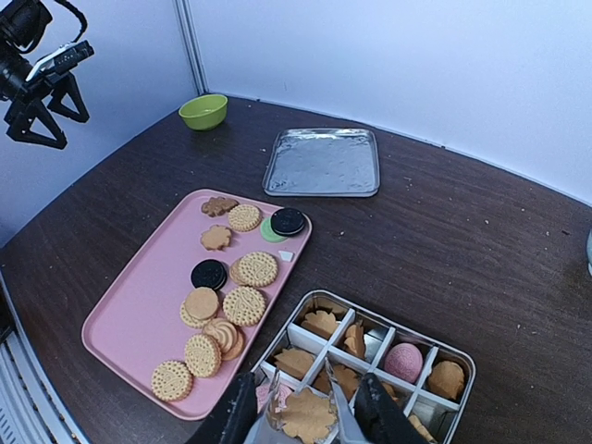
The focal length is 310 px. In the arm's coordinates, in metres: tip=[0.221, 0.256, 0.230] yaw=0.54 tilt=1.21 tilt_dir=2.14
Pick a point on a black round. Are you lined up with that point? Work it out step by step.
Black round: at (208, 273)
Spot straight below the gripper: (325, 442)
Gap right in the image ≈ -0.135 m
Gap up in the image ≈ 0.199 m
Image right, in the arm's axes = (cos(yaw), sin(yaw)) = (cos(0.54), sin(0.54)) = (0.858, 0.514)
Image up, in the arm's axes = (-sin(yaw), cos(yaw)) = (-0.514, 0.858)
Move = gap right * image right + gap up * image up = -0.135 * (0.858, 0.514) + 0.199 * (-0.514, 0.858) = (-0.218, 0.101) m
Target = tip + move = (0.221, 0.256) + (-0.218, 0.101) = (0.003, 0.357) m
Distance to move = sqrt((-0.218)^2 + 0.101^2) = 0.240 m
Lined up (within 0.02 m)? 0.240 >= 0.02, so no
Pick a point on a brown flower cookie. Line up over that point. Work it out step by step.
Brown flower cookie: at (218, 205)
Spot straight below the gripper: (325, 442)
Gap right in the image ≈ -0.142 m
Gap up in the image ≈ 0.322 m
Image right, in the arm's axes = (cos(yaw), sin(yaw)) = (cos(0.54), sin(0.54)) = (0.858, 0.514)
Image up, in the arm's axes = (-sin(yaw), cos(yaw)) = (-0.514, 0.858)
Move = gap right * image right + gap up * image up = -0.142 * (0.858, 0.514) + 0.322 * (-0.514, 0.858) = (-0.287, 0.203) m
Target = tip + move = (0.221, 0.256) + (-0.287, 0.203) = (-0.066, 0.459) m
Distance to move = sqrt((-0.287)^2 + 0.203^2) = 0.352 m
Lined up already (within 0.02 m)? 0.352 >= 0.02, so no
